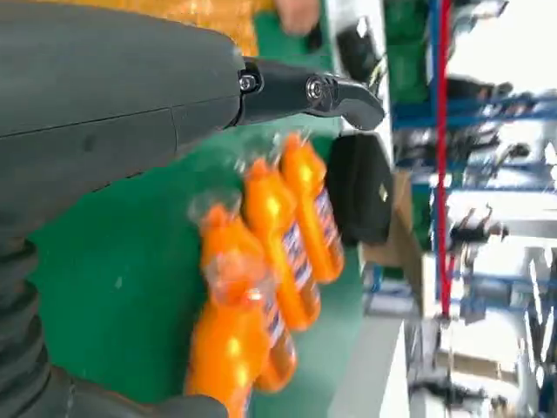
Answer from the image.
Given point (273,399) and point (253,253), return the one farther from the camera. point (273,399)
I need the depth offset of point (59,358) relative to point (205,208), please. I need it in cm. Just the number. -15.1
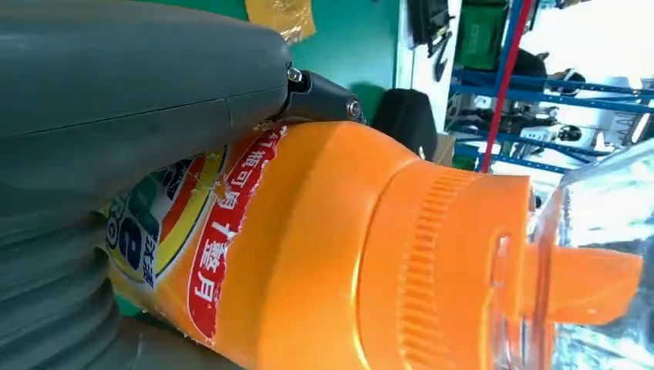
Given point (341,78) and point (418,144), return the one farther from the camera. point (418,144)
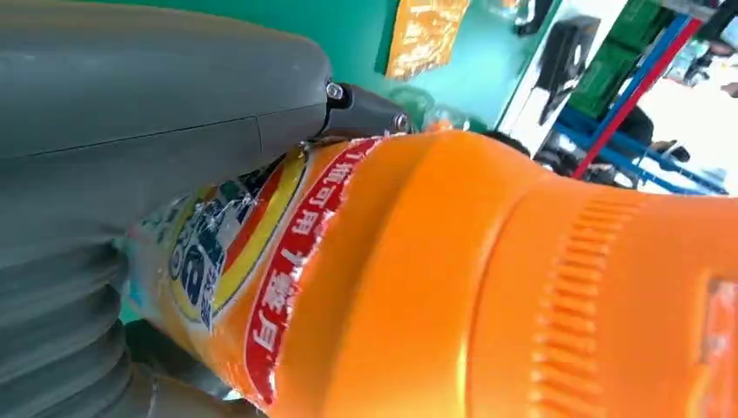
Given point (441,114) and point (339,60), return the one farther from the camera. point (441,114)
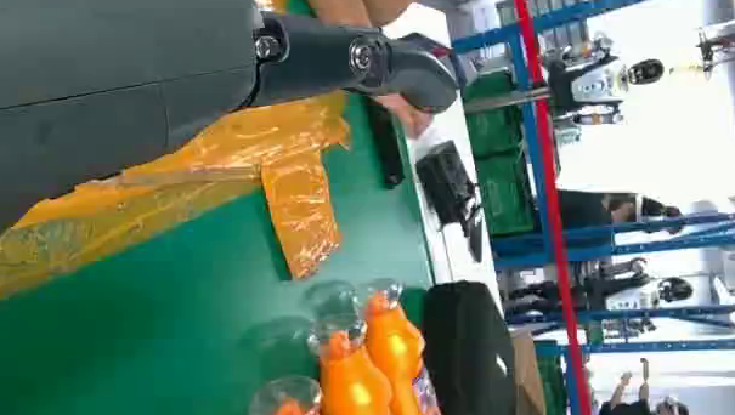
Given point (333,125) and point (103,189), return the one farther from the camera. point (333,125)
